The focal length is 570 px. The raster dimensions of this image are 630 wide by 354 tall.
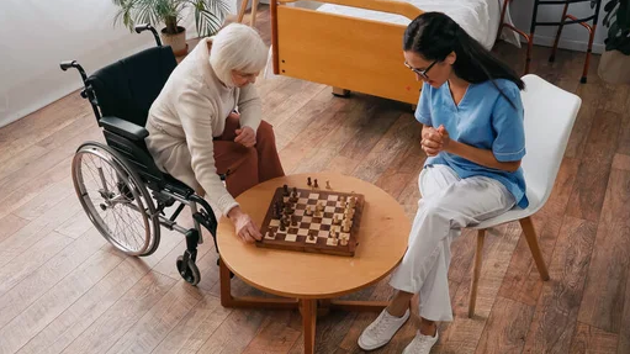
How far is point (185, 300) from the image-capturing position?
2.08 m

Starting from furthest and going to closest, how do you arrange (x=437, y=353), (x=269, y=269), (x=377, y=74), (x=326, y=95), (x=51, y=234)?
(x=326, y=95) → (x=377, y=74) → (x=51, y=234) → (x=437, y=353) → (x=269, y=269)

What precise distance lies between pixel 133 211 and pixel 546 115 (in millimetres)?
1723

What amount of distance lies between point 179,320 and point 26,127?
6.00ft

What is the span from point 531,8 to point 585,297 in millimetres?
2583

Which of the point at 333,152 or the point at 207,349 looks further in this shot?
the point at 333,152

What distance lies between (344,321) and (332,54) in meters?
1.47

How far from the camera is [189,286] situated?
84.0 inches

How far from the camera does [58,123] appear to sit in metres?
3.21

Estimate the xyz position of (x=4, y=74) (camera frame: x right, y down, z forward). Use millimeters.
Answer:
(-1781, -586, 3249)

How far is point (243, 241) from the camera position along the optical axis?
1.69 m

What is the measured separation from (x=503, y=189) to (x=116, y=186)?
1358 millimetres

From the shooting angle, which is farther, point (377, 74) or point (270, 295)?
point (377, 74)

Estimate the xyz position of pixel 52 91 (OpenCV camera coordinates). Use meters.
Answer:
(-1.62, -0.52, 3.49)

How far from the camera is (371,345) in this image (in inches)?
73.3

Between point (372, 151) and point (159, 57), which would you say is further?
point (372, 151)

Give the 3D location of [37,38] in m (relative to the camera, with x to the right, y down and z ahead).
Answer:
(-1.65, -0.82, 3.39)

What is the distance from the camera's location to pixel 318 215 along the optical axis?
1.77 meters

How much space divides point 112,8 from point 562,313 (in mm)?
3277

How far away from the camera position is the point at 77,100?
11.4 ft

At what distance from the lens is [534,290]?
2109 mm

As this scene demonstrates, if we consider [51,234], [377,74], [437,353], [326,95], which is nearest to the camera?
[437,353]

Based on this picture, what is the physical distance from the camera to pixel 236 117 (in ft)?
6.97
